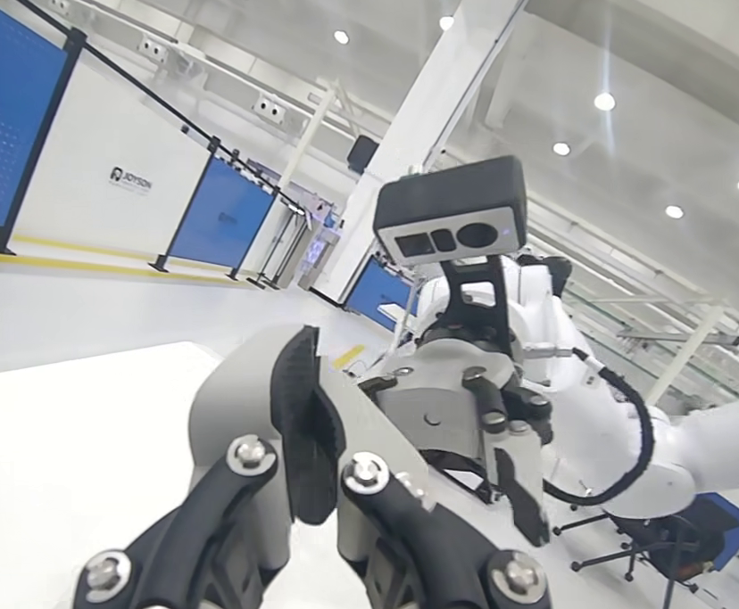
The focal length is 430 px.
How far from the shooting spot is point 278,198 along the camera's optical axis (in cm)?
433.7

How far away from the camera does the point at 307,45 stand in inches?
203.46

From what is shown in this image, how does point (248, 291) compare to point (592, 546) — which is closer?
point (592, 546)

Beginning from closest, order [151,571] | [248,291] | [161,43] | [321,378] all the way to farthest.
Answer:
[151,571] → [321,378] → [248,291] → [161,43]

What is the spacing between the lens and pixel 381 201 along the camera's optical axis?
0.212 metres

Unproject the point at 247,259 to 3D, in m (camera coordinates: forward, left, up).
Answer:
(4.389, 1.249, 0.468)

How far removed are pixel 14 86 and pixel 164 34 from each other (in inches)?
156.29

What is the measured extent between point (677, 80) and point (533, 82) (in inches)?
48.98

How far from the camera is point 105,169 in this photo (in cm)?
241.9

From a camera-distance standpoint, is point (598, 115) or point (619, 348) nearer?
point (598, 115)

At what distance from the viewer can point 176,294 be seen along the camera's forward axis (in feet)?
9.687

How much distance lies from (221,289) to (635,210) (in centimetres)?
438.8

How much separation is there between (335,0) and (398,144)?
5.492 ft

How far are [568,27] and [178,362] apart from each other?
4.955 meters

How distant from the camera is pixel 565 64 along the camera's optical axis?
443.3 cm

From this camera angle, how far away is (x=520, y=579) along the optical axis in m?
0.068

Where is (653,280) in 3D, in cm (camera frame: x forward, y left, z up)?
(513.3, -312.4, 25.0)

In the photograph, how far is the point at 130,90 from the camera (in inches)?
92.43

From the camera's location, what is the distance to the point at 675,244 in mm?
4941

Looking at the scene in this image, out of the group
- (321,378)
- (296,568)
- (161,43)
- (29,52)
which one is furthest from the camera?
(161,43)

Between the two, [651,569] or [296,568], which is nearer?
[296,568]

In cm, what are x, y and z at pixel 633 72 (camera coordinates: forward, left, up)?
(424.4, -234.3, 206.8)

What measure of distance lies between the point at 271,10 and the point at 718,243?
17.839ft
